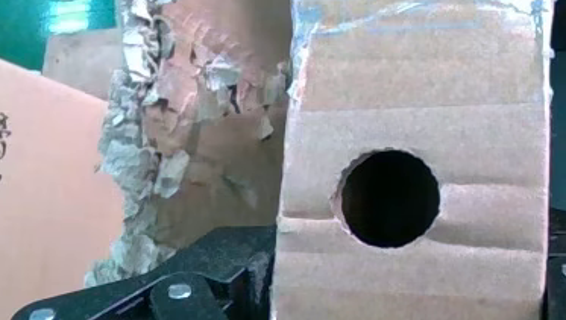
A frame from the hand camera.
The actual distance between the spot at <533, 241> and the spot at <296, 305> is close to 4.6 cm.
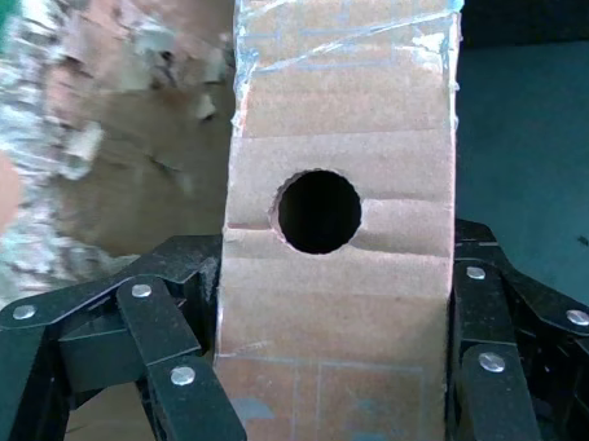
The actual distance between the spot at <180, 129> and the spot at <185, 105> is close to 1.0 cm.
